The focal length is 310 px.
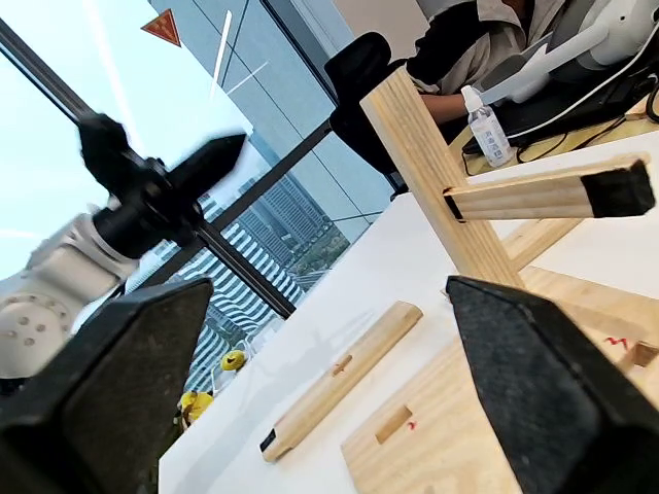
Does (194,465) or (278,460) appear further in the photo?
(194,465)

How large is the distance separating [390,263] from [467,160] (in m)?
0.313

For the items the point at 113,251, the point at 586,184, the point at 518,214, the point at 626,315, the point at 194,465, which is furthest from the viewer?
the point at 194,465

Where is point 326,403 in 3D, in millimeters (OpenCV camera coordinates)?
(-3, 156, 353)

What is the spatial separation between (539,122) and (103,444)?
645 millimetres

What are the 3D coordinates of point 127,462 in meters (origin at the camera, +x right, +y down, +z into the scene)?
(-0.039, 0.038, 0.060)

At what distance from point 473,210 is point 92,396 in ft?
0.647

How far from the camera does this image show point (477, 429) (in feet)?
0.701

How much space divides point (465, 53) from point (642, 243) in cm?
86.4

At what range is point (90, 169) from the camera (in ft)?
0.754

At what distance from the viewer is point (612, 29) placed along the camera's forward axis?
41.5cm

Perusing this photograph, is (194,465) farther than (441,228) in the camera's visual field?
Yes

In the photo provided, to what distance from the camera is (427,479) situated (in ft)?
0.691

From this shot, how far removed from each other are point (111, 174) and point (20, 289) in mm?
111

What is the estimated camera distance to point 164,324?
71 millimetres

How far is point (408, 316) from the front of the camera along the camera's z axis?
369mm

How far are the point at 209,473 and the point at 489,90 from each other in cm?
77.5

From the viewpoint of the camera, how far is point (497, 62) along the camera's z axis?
886 millimetres

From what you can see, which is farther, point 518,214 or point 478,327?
point 518,214

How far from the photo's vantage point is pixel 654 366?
17.5 cm

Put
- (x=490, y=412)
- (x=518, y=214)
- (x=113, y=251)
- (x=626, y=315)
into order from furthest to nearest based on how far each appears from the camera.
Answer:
(x=113, y=251) > (x=626, y=315) > (x=518, y=214) > (x=490, y=412)

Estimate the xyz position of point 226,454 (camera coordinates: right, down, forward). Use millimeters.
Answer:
(-141, 258, 430)

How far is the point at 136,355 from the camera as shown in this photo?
6.3cm
